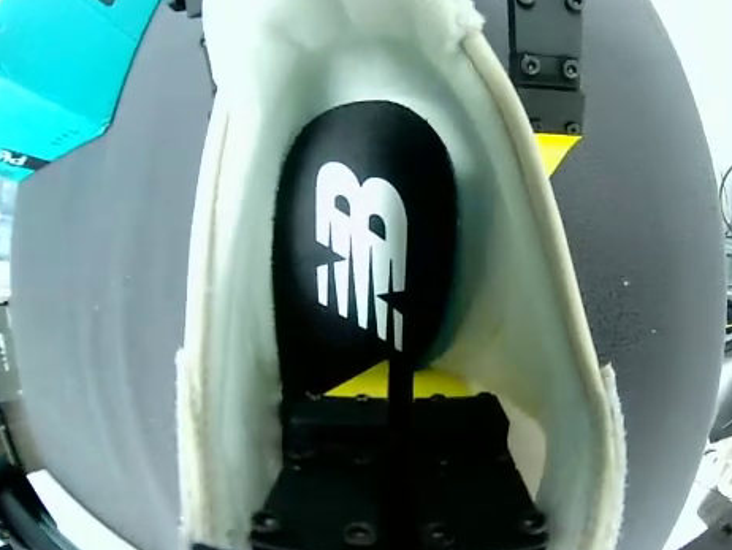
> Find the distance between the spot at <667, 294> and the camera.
approximately 11.2 centimeters
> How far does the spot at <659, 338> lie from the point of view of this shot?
approximately 11.3 centimeters
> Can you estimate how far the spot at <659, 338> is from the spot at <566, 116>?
approximately 12.2 centimeters
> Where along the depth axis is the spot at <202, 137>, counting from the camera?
approximately 16.3 centimeters
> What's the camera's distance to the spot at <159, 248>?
approximately 16.8 centimeters
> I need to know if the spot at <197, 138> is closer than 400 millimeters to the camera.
yes
